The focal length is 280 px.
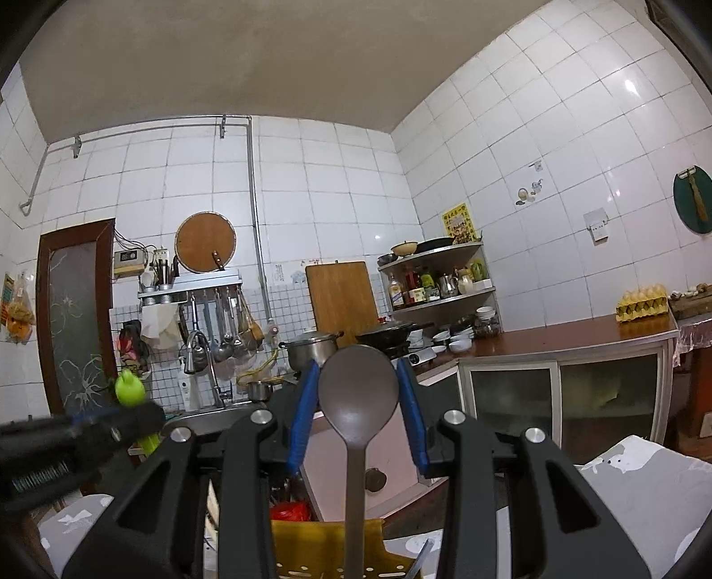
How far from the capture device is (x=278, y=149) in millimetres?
1757

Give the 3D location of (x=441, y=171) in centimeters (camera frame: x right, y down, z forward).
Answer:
(66.4, -92.2, 194.9)

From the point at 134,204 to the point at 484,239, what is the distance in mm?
2279

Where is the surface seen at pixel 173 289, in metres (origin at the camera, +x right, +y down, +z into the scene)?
(-0.933, -0.005, 1.192)

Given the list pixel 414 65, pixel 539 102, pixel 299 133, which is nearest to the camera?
pixel 539 102

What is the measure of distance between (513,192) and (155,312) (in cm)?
212.7

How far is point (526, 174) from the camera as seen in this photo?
53.49 inches

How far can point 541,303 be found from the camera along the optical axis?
4.592 feet

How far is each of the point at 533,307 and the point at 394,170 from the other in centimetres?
160.3

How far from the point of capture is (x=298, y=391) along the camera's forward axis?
0.095 metres

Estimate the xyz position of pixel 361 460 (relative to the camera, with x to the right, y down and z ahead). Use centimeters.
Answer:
(0.2, 7.0, 9.8)

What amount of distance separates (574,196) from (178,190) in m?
2.322

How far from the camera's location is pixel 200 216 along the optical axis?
138.5 centimetres

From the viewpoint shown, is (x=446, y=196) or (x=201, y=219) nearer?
(x=201, y=219)

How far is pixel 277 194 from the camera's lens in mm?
1681

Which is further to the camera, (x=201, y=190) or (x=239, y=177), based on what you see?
(x=239, y=177)

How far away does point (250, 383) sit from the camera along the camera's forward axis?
1291 mm

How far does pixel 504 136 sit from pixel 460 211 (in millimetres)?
659

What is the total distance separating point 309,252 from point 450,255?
934mm

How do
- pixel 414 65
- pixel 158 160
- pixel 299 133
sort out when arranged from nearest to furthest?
pixel 158 160 → pixel 414 65 → pixel 299 133

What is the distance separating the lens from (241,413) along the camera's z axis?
104.2 cm

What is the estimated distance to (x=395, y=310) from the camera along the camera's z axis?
185.5cm

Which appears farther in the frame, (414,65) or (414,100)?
(414,100)
